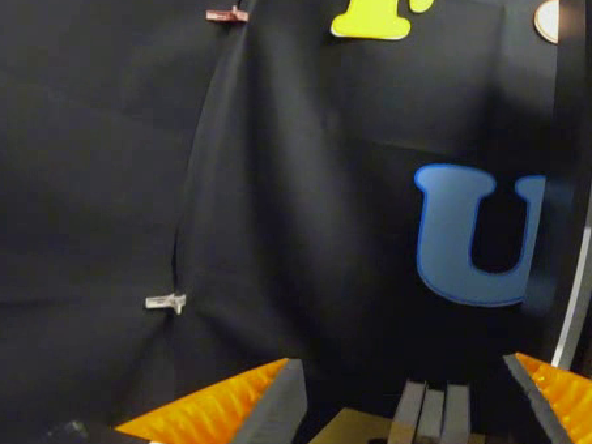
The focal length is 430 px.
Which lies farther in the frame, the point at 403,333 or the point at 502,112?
the point at 403,333

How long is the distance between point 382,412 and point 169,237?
655mm

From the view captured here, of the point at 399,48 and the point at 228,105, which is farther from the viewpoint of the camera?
the point at 228,105

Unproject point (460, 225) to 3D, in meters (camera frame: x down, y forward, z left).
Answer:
(0.012, 0.783, -0.324)

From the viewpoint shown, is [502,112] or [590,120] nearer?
[590,120]

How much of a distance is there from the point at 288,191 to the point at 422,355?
1.635 ft

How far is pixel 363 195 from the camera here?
0.851 meters

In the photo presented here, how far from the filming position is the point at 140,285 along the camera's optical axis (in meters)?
0.828

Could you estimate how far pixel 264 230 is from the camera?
92.5cm

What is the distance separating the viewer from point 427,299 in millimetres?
822

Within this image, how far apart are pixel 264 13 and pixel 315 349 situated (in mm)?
897

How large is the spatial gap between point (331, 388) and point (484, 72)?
88.0cm

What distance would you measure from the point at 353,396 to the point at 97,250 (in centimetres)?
65.7

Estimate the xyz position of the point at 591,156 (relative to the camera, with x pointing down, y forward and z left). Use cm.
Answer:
(-5.7, 27.9, -24.3)

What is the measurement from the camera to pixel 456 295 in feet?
2.616

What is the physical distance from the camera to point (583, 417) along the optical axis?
3.37 inches

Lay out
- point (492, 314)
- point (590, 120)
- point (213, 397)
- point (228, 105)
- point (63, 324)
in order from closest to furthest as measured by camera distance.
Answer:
point (213, 397) → point (590, 120) → point (63, 324) → point (492, 314) → point (228, 105)

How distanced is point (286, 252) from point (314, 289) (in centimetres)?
10.8

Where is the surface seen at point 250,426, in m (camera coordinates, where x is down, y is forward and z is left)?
(0.066, 0.106, 0.017)

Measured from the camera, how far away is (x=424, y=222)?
2.661ft

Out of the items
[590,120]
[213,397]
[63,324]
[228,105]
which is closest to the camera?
[213,397]

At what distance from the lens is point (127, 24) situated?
63.0 cm

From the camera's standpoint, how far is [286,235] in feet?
2.990
